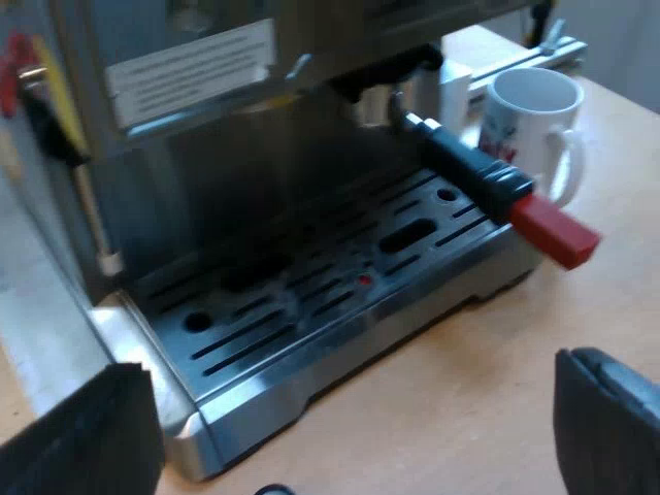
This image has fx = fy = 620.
Who's closer to the camera, the spot at pixel 31,205 or the label seen at 190,67?
Answer:
The label seen at 190,67.
Given the drip tray seen at 340,299 and the white mug seen at 536,119, return the one farther from the camera.
Answer:
The white mug.
I want to know how far the spot at pixel 53,37 is from the camera. (Unit: mm) Roughly is fine. Say it as you would aloud.
Answer:
Two hundred thirteen millimetres.
